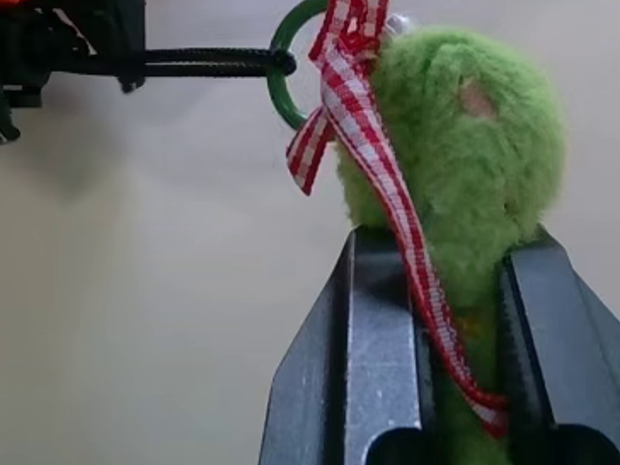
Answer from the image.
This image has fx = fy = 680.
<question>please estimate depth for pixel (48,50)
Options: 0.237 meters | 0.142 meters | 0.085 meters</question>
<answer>0.142 meters</answer>
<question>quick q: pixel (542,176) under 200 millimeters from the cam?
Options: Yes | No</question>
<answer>Yes</answer>
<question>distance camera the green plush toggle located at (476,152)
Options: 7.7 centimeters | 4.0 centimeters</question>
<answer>7.7 centimeters</answer>
